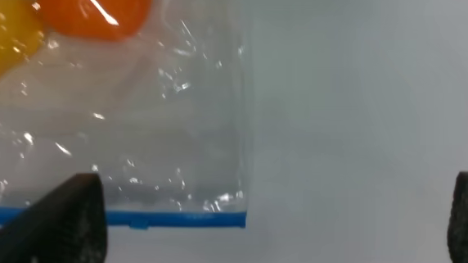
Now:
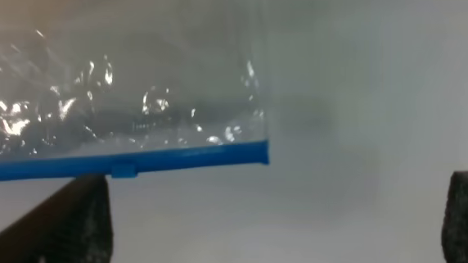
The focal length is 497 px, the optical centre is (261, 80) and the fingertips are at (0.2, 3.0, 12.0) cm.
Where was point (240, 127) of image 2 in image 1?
[227, 199]
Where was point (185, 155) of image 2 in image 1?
[186, 217]
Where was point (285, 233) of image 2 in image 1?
out of view
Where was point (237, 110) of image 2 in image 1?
[227, 189]
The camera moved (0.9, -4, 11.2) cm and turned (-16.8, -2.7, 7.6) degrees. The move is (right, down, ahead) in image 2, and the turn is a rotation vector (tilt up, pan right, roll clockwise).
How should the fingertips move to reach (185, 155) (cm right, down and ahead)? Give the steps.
Match in image 1: (186, 217)
Lens distortion: small
With the camera's turn undone = (186, 217) rotated by (16.8, 2.7, -7.6) degrees = (221, 75)
Disparity in y = 75 - 155 = -80 px
Pixels from centre = 75 - 80 = -5 px
Depth = (focal length * move down - pixels from centre * move ahead) / disparity = (497 * (-4) - (-5) * 11.2) / (-80) = (-1988 - (-56)) / (-80) = -1932 / (-80) = 24.1 cm
Right of the camera = (x - centre x) * depth / focal length = (185 - 261) * 24.1 / 497 = -3.7 cm
Down from the camera = (y - centre y) * depth / focal length = (155 - 80) * 24.1 / 497 = 3.6 cm
Offset = (right, down, depth) - fingertips = (-3.7, 3.6, 24.1) - (0.2, 3.0, 12.0) = (-3.9, 0.6, 12.1) cm
Between the fingers? no
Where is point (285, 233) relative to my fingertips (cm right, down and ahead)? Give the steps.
Match in image 1: out of view, so can't triangulate
Depth by eye ≈ 23.2 cm
Right of the camera = (x - centre x) * depth / focal length = (285 - 261) * 23.2 / 497 = 1.1 cm
Down from the camera = (y - centre y) * depth / focal length = (233 - 80) * 23.2 / 497 = 7.1 cm
Offset = (right, down, depth) - fingertips = (1.1, 7.1, 23.2) - (0.2, 3.0, 12.0) = (0.9, 4.1, 11.2) cm
Between the fingers? no
